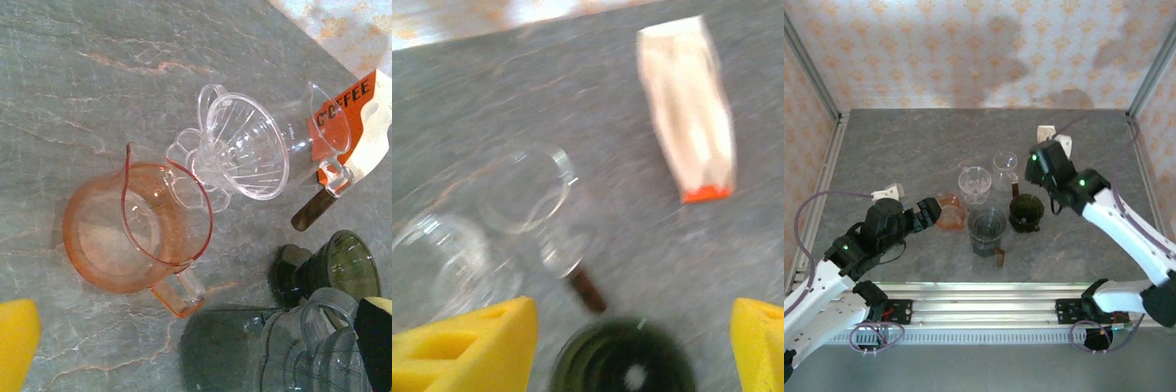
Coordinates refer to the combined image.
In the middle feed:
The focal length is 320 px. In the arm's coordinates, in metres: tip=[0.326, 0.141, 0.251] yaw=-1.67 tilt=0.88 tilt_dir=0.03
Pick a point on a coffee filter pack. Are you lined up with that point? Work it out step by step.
Coffee filter pack: pixel (687, 107)
Where the gripper would land if lowered vertically: (672, 328)
Gap right in the image ≈ 0.027 m
Gap up in the image ≈ 0.180 m
Image right, in the arm's axes = (cos(yaw), sin(yaw)) = (cos(-1.67), sin(-1.67)) = (-0.099, -0.995)
Image up, in the arm's axes = (-sin(yaw), cos(yaw)) = (0.995, -0.099)
Move = gap right × image right + gap up × image up = 0.027 × (-0.099, -0.995) + 0.180 × (0.995, -0.099) = (0.176, -0.045) m
Goal = tip + move = (0.326, 0.141) + (0.176, -0.045) = (0.502, 0.096) m
Distance to move = √(0.176² + (-0.045)²) = 0.182 m
Lined up (within 0.02 m)? 0.182 ≥ 0.02, so no
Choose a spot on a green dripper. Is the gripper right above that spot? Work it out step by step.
Green dripper: pixel (623, 362)
Where the gripper would land if lowered vertically: (672, 328)
Gap right in the image ≈ -0.045 m
Gap up in the image ≈ -0.030 m
Image right, in the arm's axes = (cos(yaw), sin(yaw)) = (cos(-1.67), sin(-1.67)) = (-0.099, -0.995)
Image up, in the arm's axes = (-sin(yaw), cos(yaw)) = (0.995, -0.099)
Move = gap right × image right + gap up × image up = -0.045 × (-0.099, -0.995) + (-0.030) × (0.995, -0.099) = (-0.025, 0.048) m
Goal = tip + move = (0.326, 0.141) + (-0.025, 0.048) = (0.301, 0.189) m
Distance to move = √((-0.025)² + 0.048²) = 0.054 m
Lined up (within 0.02 m)? 0.054 ≥ 0.02, so no
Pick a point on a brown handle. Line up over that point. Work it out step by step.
Brown handle: pixel (587, 289)
Where the gripper would land if lowered vertically: (672, 328)
Gap right in the image ≈ -0.065 m
Gap up in the image ≈ 0.030 m
Image right, in the arm's axes = (cos(yaw), sin(yaw)) = (cos(-1.67), sin(-1.67)) = (-0.099, -0.995)
Image up, in the arm's axes = (-sin(yaw), cos(yaw)) = (0.995, -0.099)
Move = gap right × image right + gap up × image up = -0.065 × (-0.099, -0.995) + 0.030 × (0.995, -0.099) = (0.036, 0.062) m
Goal = tip + move = (0.326, 0.141) + (0.036, 0.062) = (0.362, 0.203) m
Distance to move = √(0.036² + 0.062²) = 0.072 m
Lined up already (within 0.02 m)? 0.072 ≥ 0.02, so no
